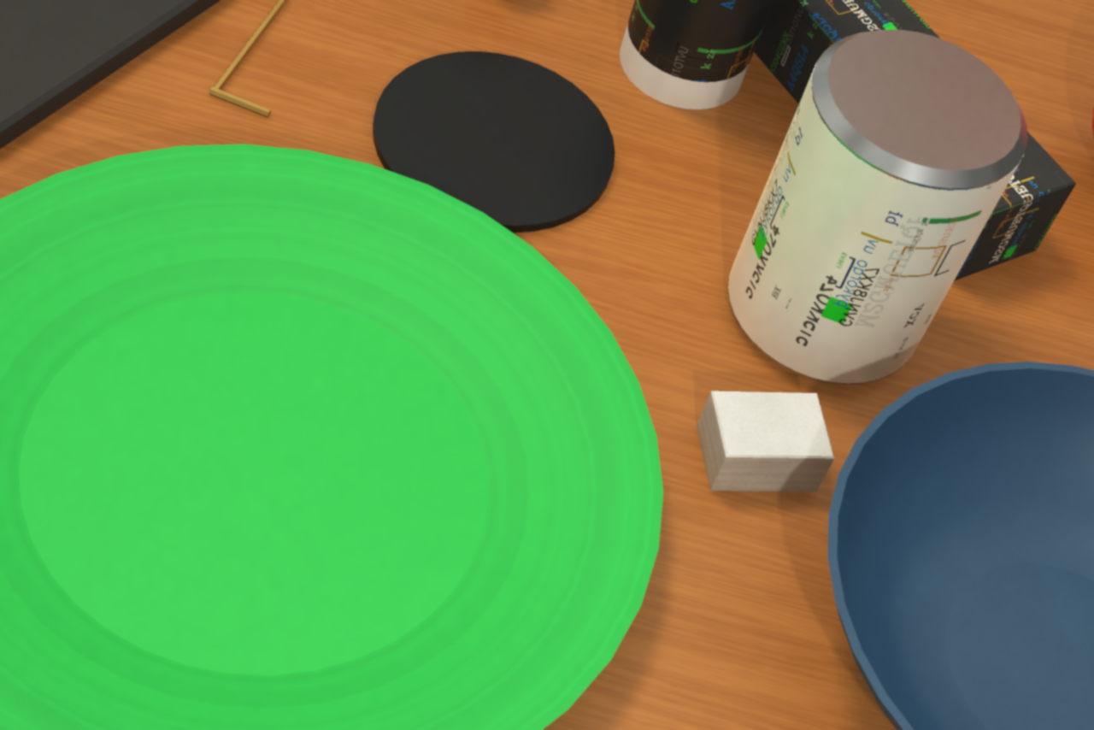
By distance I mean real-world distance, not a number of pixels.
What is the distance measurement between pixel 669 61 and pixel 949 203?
0.173 meters

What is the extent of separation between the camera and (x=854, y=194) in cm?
58.8

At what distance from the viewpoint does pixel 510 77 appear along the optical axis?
0.722 m

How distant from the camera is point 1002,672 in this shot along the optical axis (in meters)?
0.590

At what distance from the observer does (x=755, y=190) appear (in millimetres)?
715

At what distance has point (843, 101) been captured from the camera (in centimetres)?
58.7

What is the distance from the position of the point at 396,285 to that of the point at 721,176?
153mm

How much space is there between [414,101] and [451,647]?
9.52 inches

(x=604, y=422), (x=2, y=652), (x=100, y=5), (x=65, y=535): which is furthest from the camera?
(x=100, y=5)

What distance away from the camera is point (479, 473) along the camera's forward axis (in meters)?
0.598

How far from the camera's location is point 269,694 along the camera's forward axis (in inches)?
20.91

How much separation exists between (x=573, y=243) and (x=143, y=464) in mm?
188

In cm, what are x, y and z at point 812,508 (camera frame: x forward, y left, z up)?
(62.2, -9.1, -4.9)

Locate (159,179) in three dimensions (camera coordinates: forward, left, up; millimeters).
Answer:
(632, 134, 64)

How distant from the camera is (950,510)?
2.027 ft

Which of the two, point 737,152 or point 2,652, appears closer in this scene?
point 2,652

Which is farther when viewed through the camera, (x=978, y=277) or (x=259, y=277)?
(x=978, y=277)
